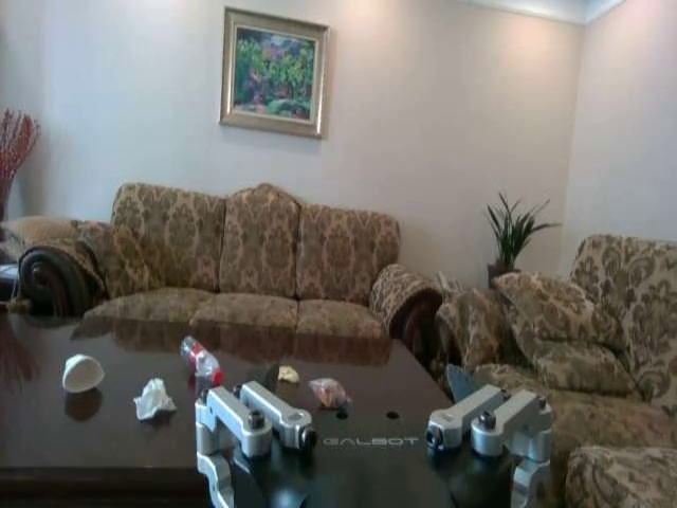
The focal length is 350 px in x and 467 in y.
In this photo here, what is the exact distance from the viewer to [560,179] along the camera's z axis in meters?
3.071

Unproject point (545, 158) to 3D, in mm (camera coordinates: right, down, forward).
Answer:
(1800, -669, 3050)

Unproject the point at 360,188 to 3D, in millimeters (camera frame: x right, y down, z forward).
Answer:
(145, -438, 2889)

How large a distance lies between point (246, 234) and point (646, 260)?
7.450ft

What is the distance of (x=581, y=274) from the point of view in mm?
1802

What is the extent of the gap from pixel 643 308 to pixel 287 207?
6.838 ft

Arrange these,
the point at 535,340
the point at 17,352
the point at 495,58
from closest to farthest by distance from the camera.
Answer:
the point at 17,352 < the point at 535,340 < the point at 495,58

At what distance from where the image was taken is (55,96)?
2.573m

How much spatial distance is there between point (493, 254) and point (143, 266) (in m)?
2.746

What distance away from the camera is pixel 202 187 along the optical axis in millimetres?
2740

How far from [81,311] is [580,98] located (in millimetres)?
3920

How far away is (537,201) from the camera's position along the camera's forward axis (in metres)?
3.058

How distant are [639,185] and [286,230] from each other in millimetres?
2562

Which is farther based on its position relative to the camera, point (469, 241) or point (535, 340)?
point (469, 241)

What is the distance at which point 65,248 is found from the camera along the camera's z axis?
184.7 centimetres

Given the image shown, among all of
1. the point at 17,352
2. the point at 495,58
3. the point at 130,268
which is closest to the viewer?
the point at 17,352

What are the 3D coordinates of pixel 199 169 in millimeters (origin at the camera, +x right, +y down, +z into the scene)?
(-1143, -529, 2729)

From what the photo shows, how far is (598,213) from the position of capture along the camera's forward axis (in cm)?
277.6

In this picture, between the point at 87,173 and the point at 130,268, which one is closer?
the point at 130,268

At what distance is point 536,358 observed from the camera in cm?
149.1

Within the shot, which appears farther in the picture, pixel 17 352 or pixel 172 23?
pixel 172 23

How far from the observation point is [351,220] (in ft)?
8.497

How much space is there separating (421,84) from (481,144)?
657mm
